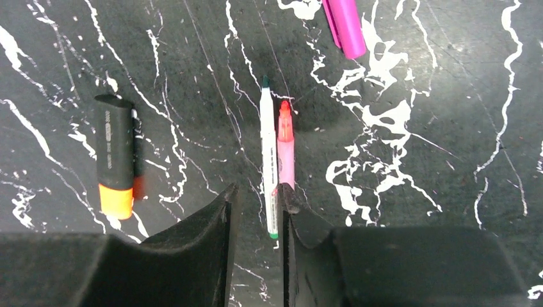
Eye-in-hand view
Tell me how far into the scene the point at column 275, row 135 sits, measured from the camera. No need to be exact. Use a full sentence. The depth of the point at column 275, row 135 is 18 cm.
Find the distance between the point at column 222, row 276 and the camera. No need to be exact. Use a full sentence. The depth of the point at column 222, row 276 is 10 cm.
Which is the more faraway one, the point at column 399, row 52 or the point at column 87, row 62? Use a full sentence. Of the point at column 399, row 52 and the point at column 87, row 62, the one farther from the camera is the point at column 87, row 62.
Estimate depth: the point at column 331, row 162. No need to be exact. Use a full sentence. From where the picture was taken, the point at column 331, row 162 is about 19 cm away.
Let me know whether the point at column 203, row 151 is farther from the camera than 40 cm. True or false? False.
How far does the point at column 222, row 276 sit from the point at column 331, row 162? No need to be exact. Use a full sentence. A string stretched from the point at column 331, row 162 to the point at column 222, row 276 would measure 11 cm.
